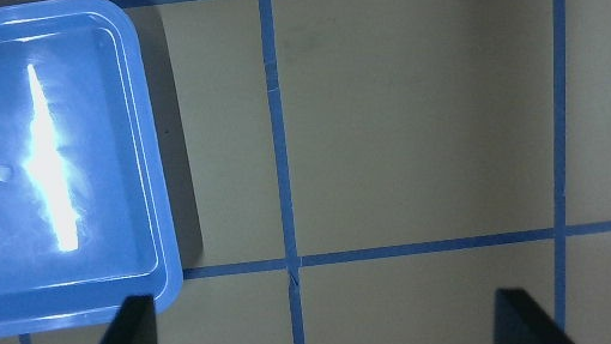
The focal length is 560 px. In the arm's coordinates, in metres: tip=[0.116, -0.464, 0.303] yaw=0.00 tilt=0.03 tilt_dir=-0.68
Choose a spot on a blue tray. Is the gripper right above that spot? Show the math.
Blue tray: pixel (34, 216)
Where the gripper would land: (288, 125)
Offset right in the picture ≈ -0.219 m
Offset up in the picture ≈ -0.073 m
Picture right, in the arm's axes = (cos(yaw), sin(yaw)) = (cos(0.00), sin(0.00)) = (1.000, 0.000)
Picture up, in the arm's axes = (-sin(yaw), cos(yaw)) = (0.000, 1.000)
Move = offset right · picture right + offset up · picture up = -0.219 · (1.000, 0.000) + (-0.073) · (0.000, 1.000) = (-0.219, -0.073) m
Goal = tip + move = (0.116, -0.464) + (-0.219, -0.073) = (-0.103, -0.537) m
Distance to move = √((-0.219)² + (-0.073)²) = 0.231 m
Lined up (within 0.02 m)? 0.231 ≥ 0.02, so no
